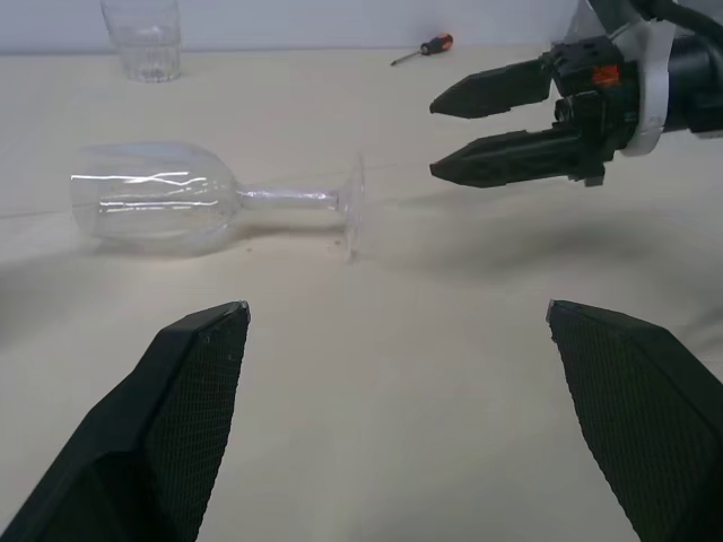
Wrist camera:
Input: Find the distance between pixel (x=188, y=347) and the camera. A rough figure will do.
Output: 7 centimeters.
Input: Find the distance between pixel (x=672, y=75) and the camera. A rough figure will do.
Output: 22 centimeters.
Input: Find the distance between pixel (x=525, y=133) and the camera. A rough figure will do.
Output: 24 centimeters.
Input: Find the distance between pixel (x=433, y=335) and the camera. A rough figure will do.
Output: 27 centimeters.
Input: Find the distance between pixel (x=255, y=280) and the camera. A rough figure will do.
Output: 30 centimeters.
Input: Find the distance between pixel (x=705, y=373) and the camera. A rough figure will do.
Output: 7 centimeters.
